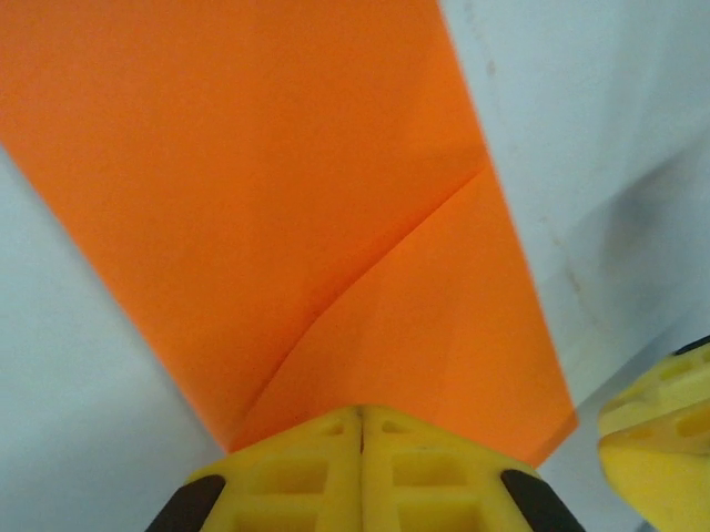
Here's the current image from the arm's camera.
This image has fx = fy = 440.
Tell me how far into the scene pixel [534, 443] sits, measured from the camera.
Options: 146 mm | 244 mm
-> 146 mm
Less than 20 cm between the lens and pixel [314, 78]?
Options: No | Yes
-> Yes
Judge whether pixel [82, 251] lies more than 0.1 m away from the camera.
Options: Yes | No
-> No
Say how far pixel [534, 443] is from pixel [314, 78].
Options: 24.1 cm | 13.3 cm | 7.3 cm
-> 13.3 cm
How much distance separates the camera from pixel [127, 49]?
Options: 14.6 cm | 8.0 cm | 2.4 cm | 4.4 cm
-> 8.0 cm
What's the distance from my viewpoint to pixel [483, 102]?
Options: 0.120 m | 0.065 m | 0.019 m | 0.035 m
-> 0.120 m
